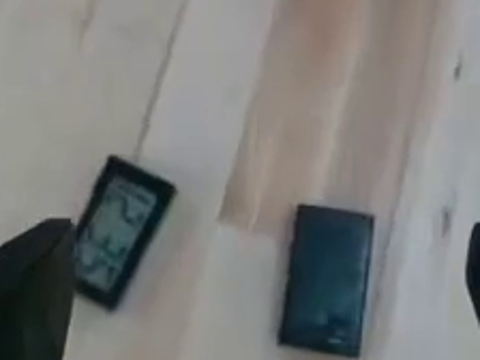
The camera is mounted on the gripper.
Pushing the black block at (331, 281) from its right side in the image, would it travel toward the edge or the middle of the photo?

The middle.

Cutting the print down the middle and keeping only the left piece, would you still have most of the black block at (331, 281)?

No.

